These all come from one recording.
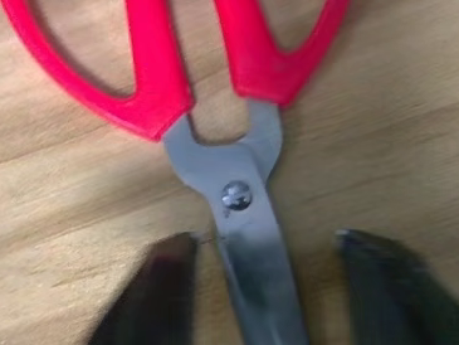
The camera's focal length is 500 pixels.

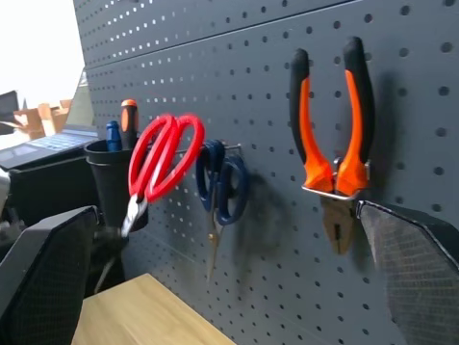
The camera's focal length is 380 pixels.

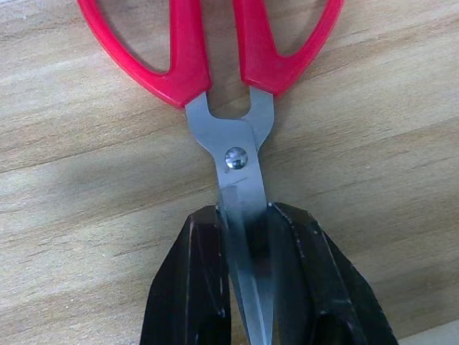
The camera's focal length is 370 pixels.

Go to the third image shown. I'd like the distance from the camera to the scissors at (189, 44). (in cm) 11.5
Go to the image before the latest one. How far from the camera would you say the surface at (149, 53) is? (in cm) 48.4
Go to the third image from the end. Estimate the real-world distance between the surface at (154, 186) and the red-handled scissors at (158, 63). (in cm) 2.9
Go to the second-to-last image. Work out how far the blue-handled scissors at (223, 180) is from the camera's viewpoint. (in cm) 35.9
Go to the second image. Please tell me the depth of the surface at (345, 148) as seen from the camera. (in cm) 28.7
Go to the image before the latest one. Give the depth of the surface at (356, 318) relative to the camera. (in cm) 31.9
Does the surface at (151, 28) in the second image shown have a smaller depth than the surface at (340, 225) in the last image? Nope
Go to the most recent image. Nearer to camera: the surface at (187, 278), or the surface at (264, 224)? surface at (187, 278)
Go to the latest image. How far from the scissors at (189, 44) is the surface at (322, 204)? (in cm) 6.4
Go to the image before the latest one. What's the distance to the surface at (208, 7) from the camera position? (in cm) 36.7
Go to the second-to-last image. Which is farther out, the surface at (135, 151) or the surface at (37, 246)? surface at (135, 151)
